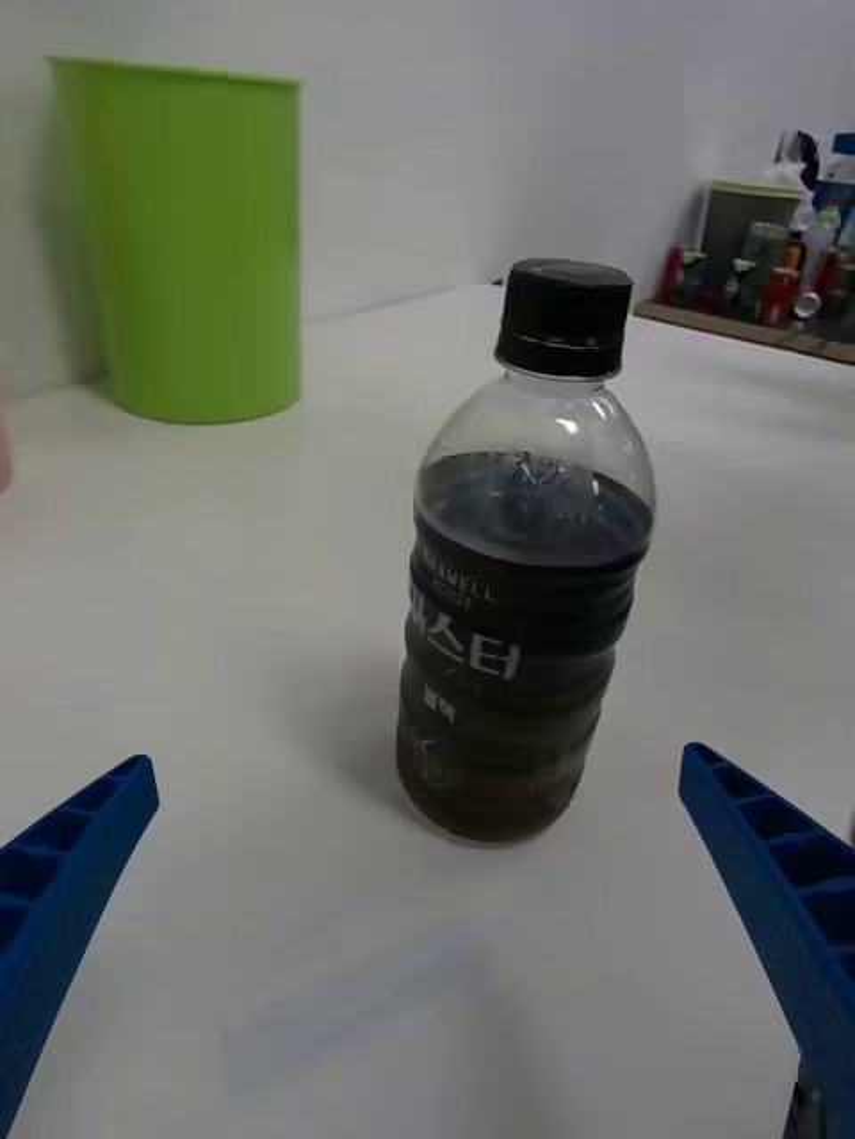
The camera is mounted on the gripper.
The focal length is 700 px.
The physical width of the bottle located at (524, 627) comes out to 0.064 metres.
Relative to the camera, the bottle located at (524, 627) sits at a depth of 0.187 metres.
